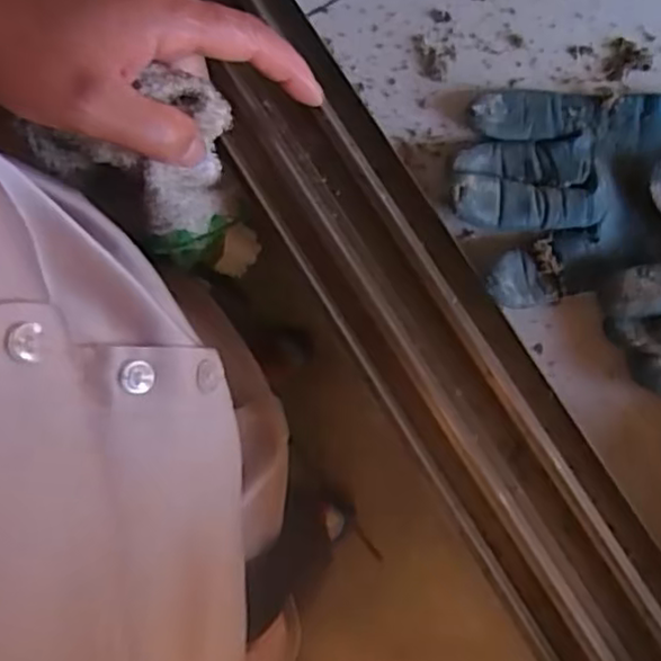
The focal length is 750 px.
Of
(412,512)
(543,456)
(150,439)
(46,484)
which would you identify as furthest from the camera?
(412,512)

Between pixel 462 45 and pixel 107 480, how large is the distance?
268mm

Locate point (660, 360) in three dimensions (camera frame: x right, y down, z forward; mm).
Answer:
(152, 12, 340)

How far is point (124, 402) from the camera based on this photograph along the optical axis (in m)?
0.268

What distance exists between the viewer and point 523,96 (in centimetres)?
36.3

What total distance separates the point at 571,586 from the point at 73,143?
0.935ft

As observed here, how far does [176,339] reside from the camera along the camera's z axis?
282 mm

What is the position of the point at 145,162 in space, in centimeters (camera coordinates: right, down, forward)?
(-7.7, -7.2, 31.2)

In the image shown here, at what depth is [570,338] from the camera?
1.191 feet

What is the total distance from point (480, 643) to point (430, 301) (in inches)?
41.31

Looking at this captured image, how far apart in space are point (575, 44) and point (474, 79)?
0.193 feet

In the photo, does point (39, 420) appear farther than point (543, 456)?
No

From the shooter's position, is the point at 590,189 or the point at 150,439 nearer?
the point at 150,439

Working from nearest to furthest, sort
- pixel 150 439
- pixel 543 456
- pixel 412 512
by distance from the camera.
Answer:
pixel 150 439 → pixel 543 456 → pixel 412 512

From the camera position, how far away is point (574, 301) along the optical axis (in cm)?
35.8

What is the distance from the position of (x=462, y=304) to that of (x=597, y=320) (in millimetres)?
71

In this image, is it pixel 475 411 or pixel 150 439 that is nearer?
pixel 150 439

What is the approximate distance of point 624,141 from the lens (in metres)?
0.361

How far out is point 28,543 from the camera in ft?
0.671

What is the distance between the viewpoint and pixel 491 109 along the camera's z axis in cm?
35.8

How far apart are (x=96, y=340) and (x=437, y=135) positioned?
0.637ft

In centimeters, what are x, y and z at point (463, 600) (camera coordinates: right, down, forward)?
(21.4, 41.5, 124.8)

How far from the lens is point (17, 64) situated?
25.6 centimetres
